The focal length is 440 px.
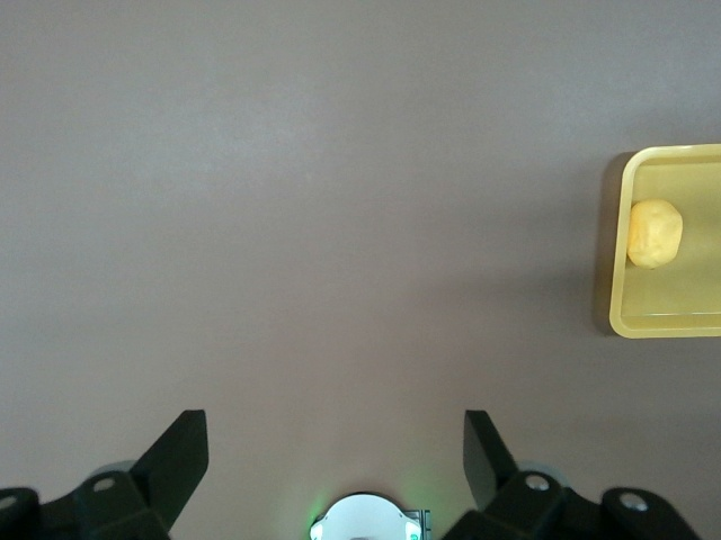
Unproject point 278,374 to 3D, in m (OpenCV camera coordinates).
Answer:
(-0.132, 0.154, 0.676)

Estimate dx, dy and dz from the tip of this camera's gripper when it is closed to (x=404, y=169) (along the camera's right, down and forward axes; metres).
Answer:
(0.067, -0.207, 0.436)

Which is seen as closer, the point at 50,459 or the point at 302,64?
the point at 302,64

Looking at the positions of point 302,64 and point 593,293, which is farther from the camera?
point 593,293

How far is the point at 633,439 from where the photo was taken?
668 mm

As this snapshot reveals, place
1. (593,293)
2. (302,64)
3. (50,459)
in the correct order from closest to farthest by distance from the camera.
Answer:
1. (302,64)
2. (593,293)
3. (50,459)

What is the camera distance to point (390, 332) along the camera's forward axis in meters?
0.652

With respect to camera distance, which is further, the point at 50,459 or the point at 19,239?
the point at 50,459

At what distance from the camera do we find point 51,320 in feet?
2.220

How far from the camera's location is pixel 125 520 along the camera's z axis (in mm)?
91

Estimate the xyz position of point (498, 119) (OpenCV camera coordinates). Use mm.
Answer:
(179, -207, 579)

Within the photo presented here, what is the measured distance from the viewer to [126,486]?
0.108 m

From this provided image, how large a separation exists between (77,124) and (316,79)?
1.125ft

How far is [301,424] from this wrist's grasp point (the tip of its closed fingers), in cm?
56.5

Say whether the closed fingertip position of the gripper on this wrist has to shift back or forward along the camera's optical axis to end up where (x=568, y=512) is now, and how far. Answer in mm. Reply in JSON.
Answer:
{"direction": "back", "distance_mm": 63}

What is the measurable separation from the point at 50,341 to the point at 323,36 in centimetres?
62.2

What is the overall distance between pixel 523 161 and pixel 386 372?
362 millimetres

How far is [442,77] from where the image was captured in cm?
57.2

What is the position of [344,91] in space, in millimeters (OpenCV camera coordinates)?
(-26, -245, 583)

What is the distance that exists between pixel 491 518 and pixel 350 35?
60.0 cm

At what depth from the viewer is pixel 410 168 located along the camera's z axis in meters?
0.599

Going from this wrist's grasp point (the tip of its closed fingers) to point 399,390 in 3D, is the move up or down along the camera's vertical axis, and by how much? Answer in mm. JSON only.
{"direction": "down", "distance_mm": 117}

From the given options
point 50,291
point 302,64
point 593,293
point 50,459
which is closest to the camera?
point 302,64

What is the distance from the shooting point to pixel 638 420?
2.169 ft

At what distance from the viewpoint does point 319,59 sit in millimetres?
575

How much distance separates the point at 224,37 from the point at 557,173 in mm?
481

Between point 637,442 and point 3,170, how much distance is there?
1030 millimetres
